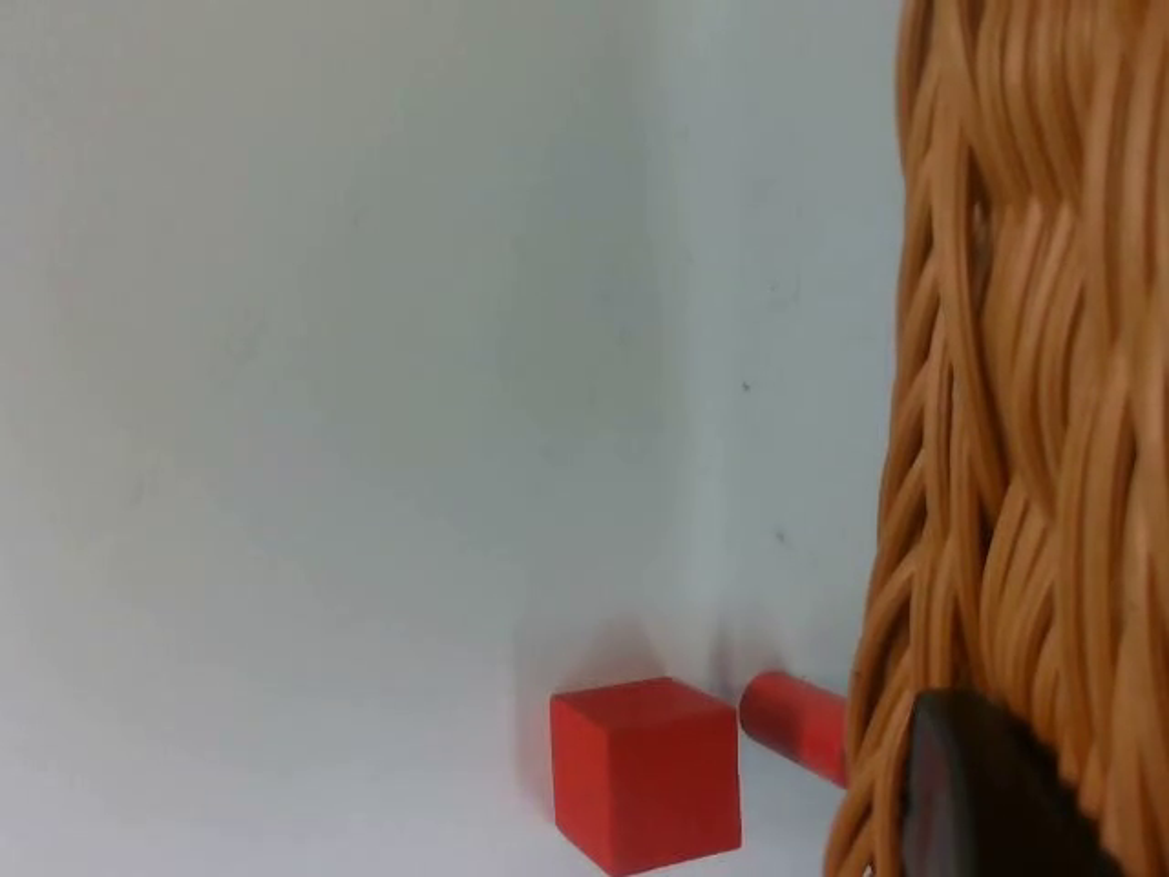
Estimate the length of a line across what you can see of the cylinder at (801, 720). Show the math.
Real size ≈ 2.8 cm
Endpoints: (783, 756), (818, 688)
Apparent size = √((818 - 783)² + (756 - 688)²) = 76 px
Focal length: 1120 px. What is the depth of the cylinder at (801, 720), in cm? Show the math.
Depth = focal length · real size / apparent size = 1120 · 2.8 / 76 = 41.3 cm
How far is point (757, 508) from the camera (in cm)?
43.6
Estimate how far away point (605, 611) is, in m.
0.411
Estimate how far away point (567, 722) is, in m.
0.387
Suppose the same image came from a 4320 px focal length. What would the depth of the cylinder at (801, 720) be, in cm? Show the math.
Depth = focal length · real size / apparent size = 4320 · 2.8 / 76 = 159.2 cm
